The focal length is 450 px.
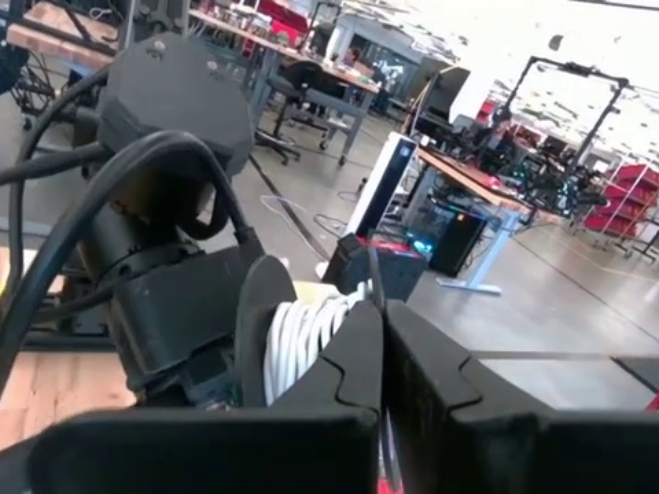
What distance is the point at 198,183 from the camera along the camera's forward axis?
195 millimetres

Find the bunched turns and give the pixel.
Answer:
(326, 323)

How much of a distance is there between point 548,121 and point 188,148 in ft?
17.228

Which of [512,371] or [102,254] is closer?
[102,254]

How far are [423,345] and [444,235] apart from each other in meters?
3.532

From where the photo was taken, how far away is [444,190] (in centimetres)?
373.7

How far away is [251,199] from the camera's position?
3.451 meters

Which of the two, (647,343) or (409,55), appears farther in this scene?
(409,55)

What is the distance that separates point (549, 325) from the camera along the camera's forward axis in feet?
11.314

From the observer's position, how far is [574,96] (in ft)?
14.732

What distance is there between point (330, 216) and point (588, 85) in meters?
3.033

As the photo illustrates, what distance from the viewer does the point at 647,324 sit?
4.276 metres

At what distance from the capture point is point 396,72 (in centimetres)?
506.4

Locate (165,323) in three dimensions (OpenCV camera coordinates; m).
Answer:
(-0.067, 0.031, 0.182)

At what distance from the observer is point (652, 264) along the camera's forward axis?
17.734 ft

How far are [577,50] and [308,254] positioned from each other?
12.623ft

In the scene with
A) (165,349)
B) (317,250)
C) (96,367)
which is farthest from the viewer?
(317,250)

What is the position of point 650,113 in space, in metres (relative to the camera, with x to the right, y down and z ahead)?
(3.559, -1.485, 4.794)
